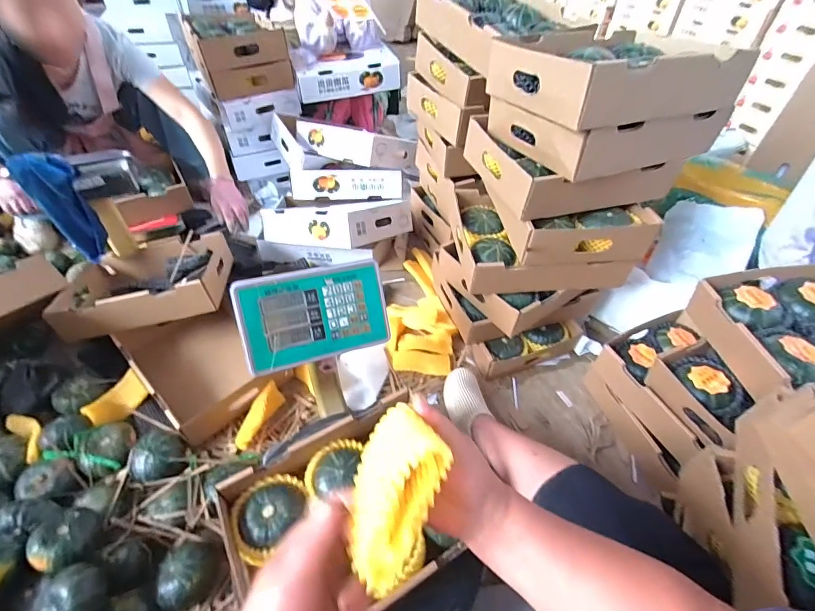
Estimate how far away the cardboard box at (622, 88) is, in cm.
70.4
